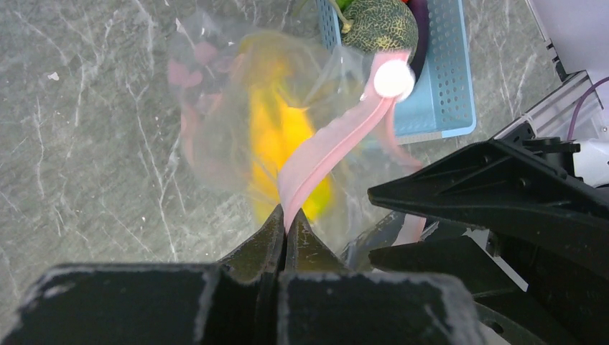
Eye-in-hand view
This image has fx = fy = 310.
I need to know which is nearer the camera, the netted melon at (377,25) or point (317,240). point (317,240)
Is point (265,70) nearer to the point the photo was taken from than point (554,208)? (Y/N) N
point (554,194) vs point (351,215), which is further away point (351,215)
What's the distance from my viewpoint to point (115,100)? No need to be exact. 427 mm
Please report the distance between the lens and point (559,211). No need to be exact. 129 mm
